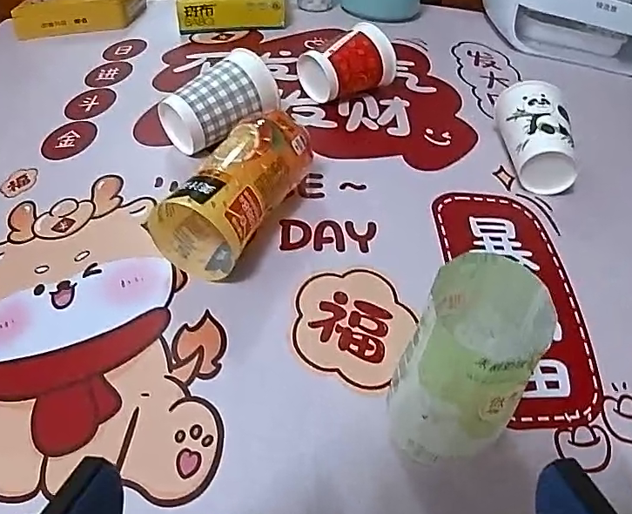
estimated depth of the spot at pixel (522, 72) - 61 cm
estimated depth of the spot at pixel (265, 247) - 37 cm
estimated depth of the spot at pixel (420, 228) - 39 cm
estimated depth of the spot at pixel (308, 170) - 40 cm
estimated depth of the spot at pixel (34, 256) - 36 cm
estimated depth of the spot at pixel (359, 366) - 31 cm
